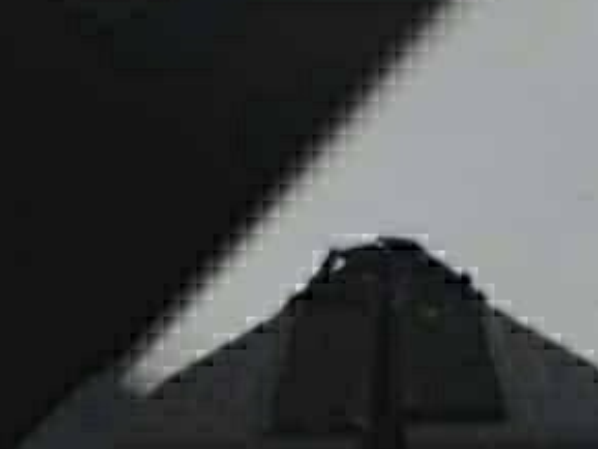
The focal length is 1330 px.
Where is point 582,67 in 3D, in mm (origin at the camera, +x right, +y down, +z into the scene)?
(127, -71, 589)

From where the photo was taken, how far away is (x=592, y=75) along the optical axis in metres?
0.59

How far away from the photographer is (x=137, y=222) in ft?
1.90

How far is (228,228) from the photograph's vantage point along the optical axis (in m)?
0.57

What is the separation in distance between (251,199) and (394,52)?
94 mm

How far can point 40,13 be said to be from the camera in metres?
0.62

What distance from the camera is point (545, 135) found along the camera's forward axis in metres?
0.58

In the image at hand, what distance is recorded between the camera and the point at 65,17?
0.62 m

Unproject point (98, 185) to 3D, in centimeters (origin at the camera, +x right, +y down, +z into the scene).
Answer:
(-8.6, -1.7, 58.6)

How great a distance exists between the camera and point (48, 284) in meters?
0.57

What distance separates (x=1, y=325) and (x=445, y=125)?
207mm

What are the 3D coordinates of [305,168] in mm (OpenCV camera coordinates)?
(3, -24, 581)

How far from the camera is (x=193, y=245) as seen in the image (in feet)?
1.88

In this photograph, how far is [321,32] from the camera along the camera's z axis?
606mm

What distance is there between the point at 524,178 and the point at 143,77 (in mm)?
176

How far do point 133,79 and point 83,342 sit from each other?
0.402ft

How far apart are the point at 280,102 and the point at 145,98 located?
0.196 feet

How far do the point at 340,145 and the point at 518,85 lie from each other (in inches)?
3.33
